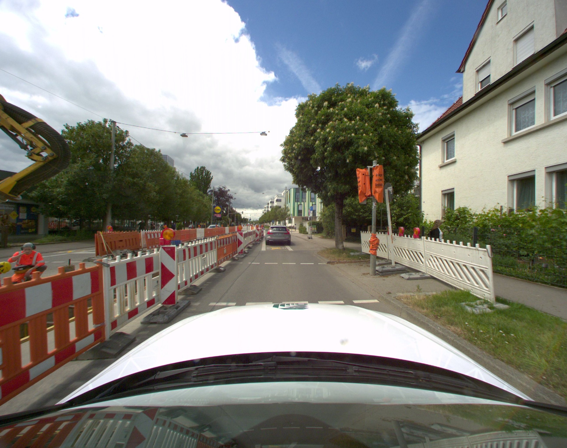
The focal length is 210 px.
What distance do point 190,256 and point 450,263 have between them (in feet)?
19.1

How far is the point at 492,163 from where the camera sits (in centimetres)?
952

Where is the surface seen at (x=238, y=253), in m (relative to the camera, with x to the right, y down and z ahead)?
(-2.36, 1.47, 10.14)

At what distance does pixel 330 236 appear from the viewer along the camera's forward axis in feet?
71.6

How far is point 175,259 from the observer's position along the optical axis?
3.77 m

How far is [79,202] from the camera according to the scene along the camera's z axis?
16.7 meters

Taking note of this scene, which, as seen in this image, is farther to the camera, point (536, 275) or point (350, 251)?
point (350, 251)

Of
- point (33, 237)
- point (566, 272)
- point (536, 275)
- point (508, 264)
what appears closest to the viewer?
point (566, 272)

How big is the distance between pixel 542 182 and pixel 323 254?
329 inches

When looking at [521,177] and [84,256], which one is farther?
[84,256]

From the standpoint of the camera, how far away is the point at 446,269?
188 inches

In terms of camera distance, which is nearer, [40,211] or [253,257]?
[253,257]

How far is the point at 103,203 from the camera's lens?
55.0ft

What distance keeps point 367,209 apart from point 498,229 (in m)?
9.40

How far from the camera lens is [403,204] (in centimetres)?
1793

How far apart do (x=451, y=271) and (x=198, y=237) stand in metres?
20.2

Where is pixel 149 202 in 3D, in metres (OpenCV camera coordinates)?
(-13.67, -1.99, 21.10)

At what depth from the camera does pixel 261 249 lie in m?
12.8

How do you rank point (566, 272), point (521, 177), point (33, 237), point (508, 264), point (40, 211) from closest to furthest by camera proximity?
point (566, 272) < point (508, 264) < point (521, 177) < point (40, 211) < point (33, 237)

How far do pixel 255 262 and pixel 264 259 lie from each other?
86cm

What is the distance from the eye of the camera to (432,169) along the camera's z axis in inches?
531

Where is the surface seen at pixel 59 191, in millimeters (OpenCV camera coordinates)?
(-16581, -2254, 15423)

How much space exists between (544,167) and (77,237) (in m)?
27.8
